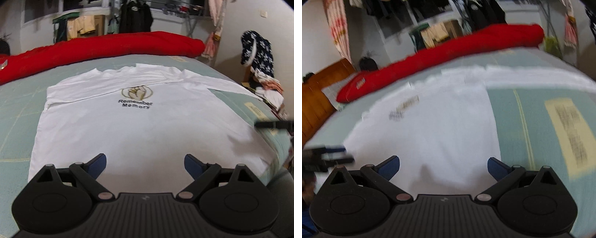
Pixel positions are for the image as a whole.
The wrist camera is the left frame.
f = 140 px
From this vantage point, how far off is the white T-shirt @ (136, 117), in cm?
26.5 centimeters
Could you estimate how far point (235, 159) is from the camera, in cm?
20.3 centimeters
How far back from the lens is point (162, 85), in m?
0.380 meters
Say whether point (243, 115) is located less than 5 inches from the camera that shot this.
nope
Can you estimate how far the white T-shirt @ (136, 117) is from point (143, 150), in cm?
7.9 centimeters
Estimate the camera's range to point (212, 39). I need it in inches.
63.3 inches
